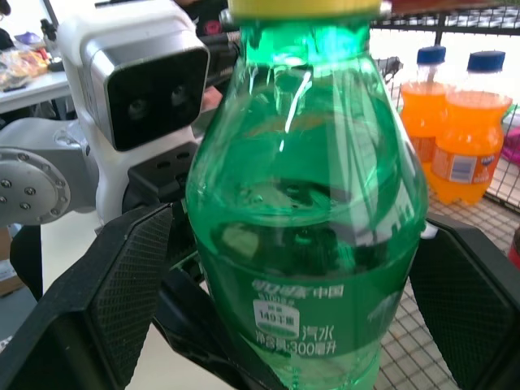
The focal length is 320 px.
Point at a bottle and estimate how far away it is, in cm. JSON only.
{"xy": [466, 154], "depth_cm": 32.4}
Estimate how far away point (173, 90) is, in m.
0.12
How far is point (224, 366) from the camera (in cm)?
9.5
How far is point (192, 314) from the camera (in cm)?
10.3
